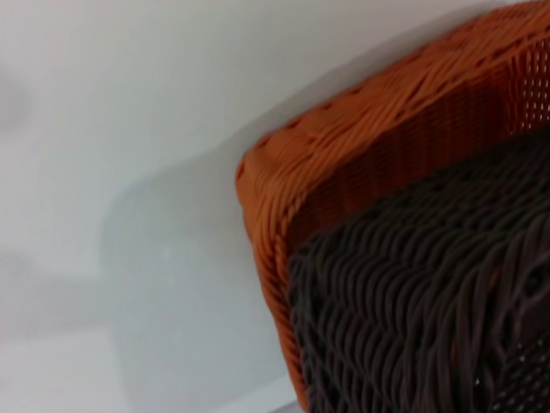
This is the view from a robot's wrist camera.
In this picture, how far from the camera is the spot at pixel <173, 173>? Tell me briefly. The spot at pixel <173, 173> sits about 12.6 inches away.
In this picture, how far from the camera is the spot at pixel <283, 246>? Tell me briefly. The spot at pixel <283, 246> sits about 10.2 inches away.
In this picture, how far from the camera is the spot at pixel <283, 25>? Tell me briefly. The spot at pixel <283, 25> sits about 12.0 inches away.
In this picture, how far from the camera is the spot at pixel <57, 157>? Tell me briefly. The spot at pixel <57, 157> sits about 11.2 inches away.
